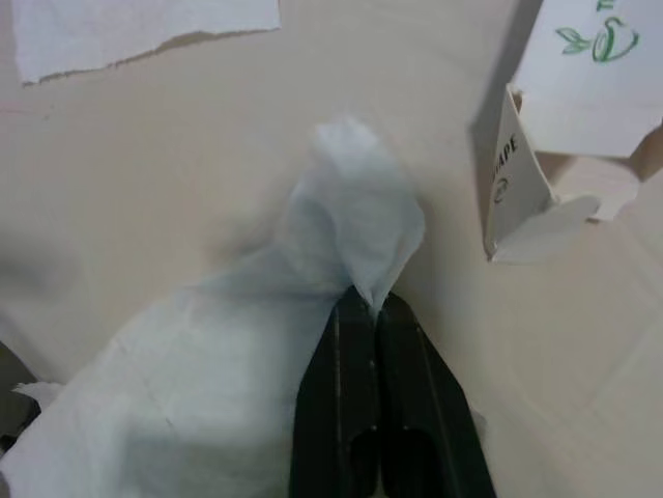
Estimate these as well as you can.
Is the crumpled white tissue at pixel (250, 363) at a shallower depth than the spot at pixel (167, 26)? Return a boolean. true
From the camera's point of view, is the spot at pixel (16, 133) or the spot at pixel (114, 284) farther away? The spot at pixel (16, 133) sits farther back.
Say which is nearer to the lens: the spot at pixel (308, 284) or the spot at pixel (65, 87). Should be the spot at pixel (308, 284).
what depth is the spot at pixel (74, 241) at Approximately 11.8 centimeters.
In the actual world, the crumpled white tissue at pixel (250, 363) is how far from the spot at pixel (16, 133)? Looks like 11.0 centimeters.
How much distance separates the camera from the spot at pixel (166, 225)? I'd say 11.7 centimeters.
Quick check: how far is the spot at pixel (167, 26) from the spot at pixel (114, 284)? Around 9.1 centimeters.
